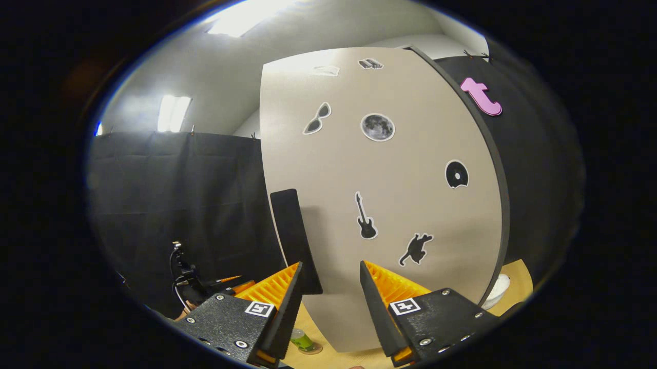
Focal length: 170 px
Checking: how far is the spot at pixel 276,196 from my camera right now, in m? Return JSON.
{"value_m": 0.173}
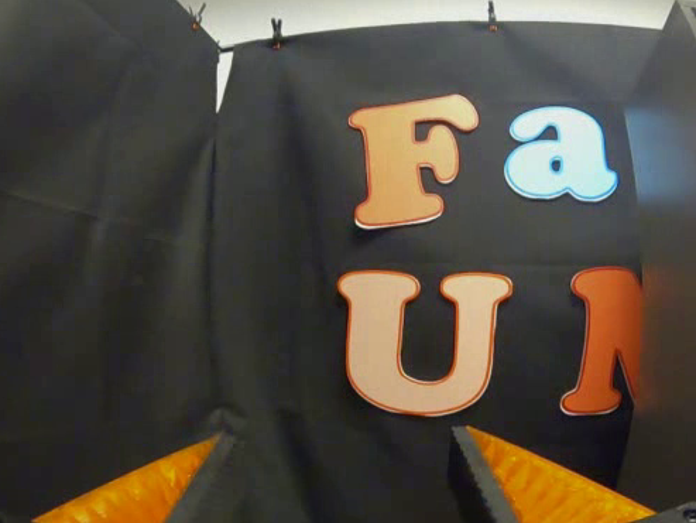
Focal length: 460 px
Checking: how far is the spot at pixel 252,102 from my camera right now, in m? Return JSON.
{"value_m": 0.970}
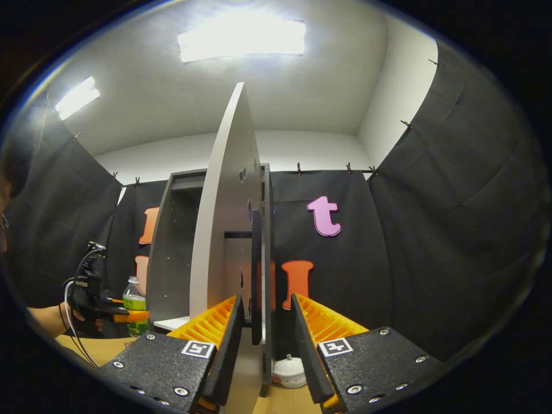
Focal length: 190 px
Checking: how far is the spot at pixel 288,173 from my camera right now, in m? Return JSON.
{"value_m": 1.311}
